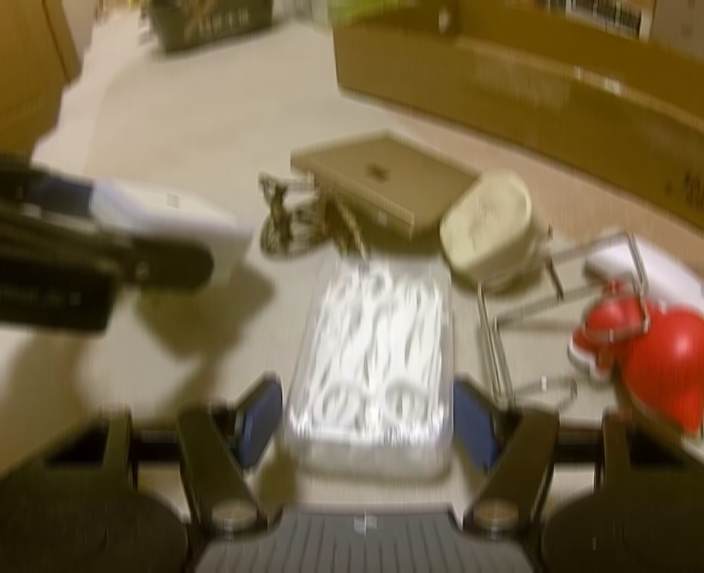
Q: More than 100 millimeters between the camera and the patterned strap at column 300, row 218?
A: yes
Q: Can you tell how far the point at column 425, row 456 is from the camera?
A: 142 millimeters
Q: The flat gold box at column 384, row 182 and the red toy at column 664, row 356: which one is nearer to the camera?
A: the red toy
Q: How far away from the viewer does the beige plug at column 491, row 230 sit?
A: 190 millimeters
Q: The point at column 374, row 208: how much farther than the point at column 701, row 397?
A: 87 millimeters
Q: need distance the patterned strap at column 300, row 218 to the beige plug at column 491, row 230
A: 106 millimeters
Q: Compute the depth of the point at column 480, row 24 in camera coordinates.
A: 434 millimeters
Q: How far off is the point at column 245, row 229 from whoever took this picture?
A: 181 millimeters
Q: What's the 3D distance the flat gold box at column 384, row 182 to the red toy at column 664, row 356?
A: 155 millimeters
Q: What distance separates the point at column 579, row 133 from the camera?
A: 247 millimeters
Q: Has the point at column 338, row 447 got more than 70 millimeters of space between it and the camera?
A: yes
